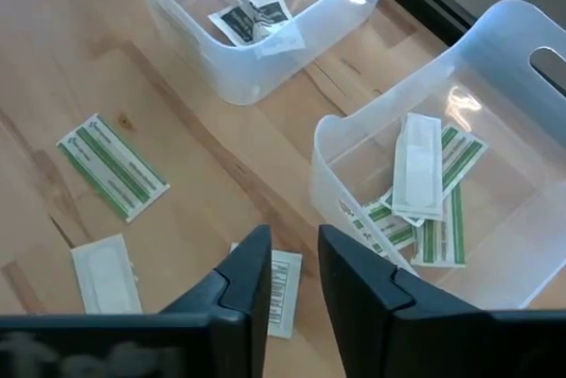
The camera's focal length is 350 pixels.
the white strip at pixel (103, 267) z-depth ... 9.3 in.
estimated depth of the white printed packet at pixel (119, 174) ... 10.2 in.
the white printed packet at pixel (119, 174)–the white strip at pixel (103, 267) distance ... 2.7 in.
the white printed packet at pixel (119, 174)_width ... 1.5 in.
